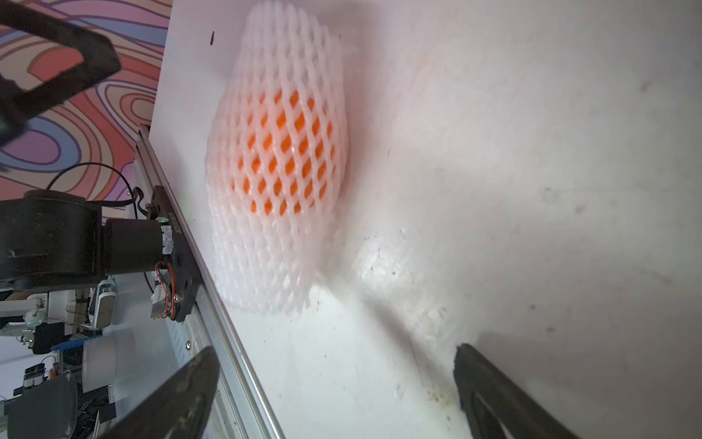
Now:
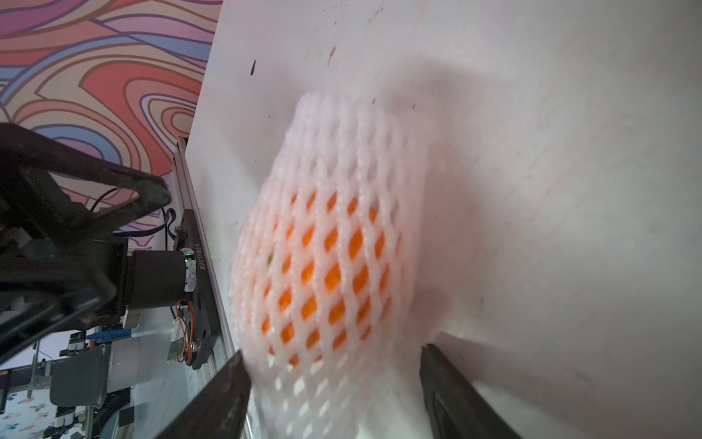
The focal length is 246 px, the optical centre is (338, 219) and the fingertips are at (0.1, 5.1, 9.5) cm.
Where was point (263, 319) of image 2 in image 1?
[243, 182]
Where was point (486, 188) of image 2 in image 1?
[386, 77]
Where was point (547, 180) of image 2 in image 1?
[417, 60]
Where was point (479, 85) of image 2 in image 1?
[377, 10]
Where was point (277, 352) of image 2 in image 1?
[257, 201]
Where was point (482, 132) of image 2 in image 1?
[381, 40]
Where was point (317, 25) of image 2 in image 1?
out of view
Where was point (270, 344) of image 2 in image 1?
[252, 198]
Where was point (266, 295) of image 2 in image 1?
[241, 166]
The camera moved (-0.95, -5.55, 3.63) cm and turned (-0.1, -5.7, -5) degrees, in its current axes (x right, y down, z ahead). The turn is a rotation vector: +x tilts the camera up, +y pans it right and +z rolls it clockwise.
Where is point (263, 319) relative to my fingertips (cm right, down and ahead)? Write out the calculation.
Same point in image 1: (243, 182)
Lens distortion: small
With the camera's turn undone = (243, 182) rotated by (0.1, 5.7, 5) degrees = (274, 176)
Disparity in y = 176 - 319 = -143 px
Pixels from centre = 176 - 219 = -43 px
Depth = (focal length · move down - pixels from centre · move ahead) / disparity = (246 · (-5.55) - (-43) · 3.63) / (-143) = (-1365.3 - (-156.09)) / (-143) = -1209.21 / (-143) = 8.5 cm
Right of the camera ≈ -2.6 cm
Down from the camera ≈ 3.2 cm
From the fingertips = (right, down, depth) - fingertips = (-2.6, 3.2, 8.5) - (0.1, 5.1, 9.5) = (-2.7, -1.9, -1.0) cm
Is that point where the fingertips would close? no
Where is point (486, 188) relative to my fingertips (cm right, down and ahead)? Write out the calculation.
Same point in image 1: (386, 77)
Lens distortion: small, but non-square pixels can throw off triangulation
Estimated depth ≈ 8.7 cm
Right of the camera = (x - centre x) · depth / focal length = (486 - 338) · 8.7 / 246 = 5.2 cm
Down from the camera = (y - centre y) · depth / focal length = (188 - 219) · 8.7 / 246 = -1.1 cm
From the fingertips = (right, down, depth) - fingertips = (5.2, -1.1, 8.7) - (0.1, 5.1, 9.5) = (5.1, -6.2, -0.8) cm
Is that point where the fingertips would close? no
